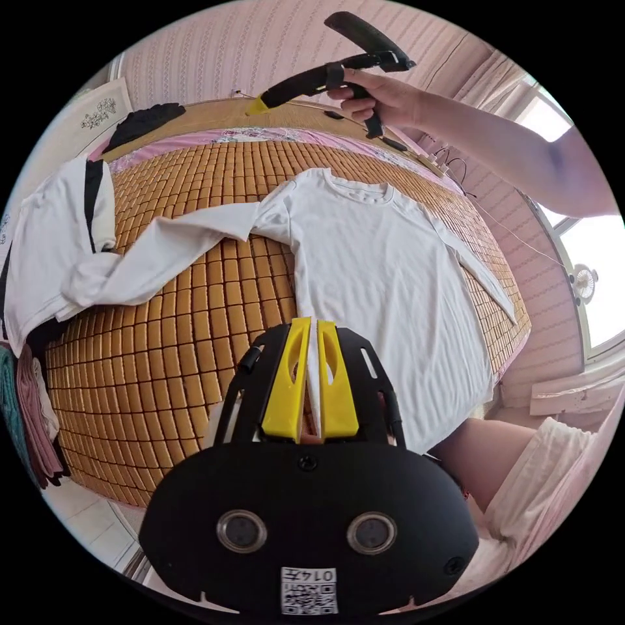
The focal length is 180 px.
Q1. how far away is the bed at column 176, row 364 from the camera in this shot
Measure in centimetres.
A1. 18.4cm

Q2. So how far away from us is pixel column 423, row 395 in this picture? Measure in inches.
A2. 10.2in

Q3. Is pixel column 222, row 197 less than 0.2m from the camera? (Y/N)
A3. N

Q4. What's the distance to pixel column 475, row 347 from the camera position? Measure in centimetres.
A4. 33.3cm

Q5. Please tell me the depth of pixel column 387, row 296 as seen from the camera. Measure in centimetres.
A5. 29.6cm

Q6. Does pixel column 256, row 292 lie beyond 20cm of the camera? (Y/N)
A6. Y

